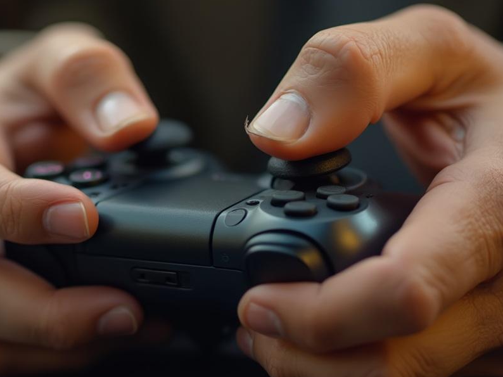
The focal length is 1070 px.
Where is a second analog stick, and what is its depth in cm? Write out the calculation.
Pixel: (309, 166)
Edges: (270, 172), (350, 159)
Apparent size = √((350 − 270)² + (172 − 159)²) = 81 px
Physical size ≈ 2.3 cm
Distance from the camera = focal length × physical size / apparent size = 1070 × 2.3 / 81 = 30.4 cm
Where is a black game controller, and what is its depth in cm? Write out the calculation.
Pixel: (213, 227)
Edges: (6, 243), (408, 214)
Apparent size = √((408 − 6)² + (243 − 214)²) = 403 px
Physical size ≈ 11.7 cm
Distance from the camera = focal length × physical size / apparent size = 1070 × 11.7 / 403 = 31.1 cm
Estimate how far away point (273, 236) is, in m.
0.287
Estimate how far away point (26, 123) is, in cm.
41.8
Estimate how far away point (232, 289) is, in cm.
30.1
